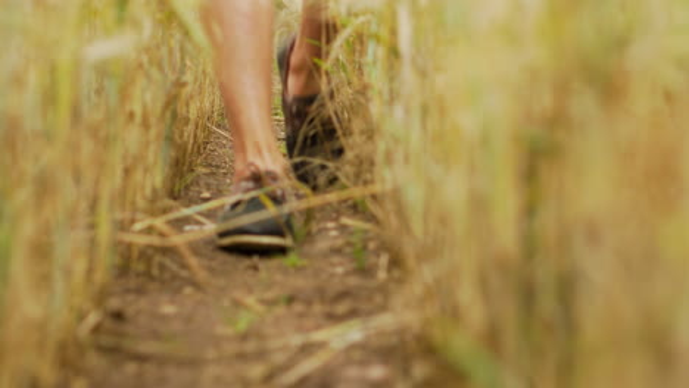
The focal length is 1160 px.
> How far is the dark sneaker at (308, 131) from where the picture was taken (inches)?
73.9 inches
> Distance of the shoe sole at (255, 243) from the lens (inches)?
59.7 inches
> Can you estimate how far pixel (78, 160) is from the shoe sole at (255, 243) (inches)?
14.3 inches
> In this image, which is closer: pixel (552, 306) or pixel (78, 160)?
pixel (552, 306)
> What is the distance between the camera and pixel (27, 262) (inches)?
43.8 inches
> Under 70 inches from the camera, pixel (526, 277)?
yep
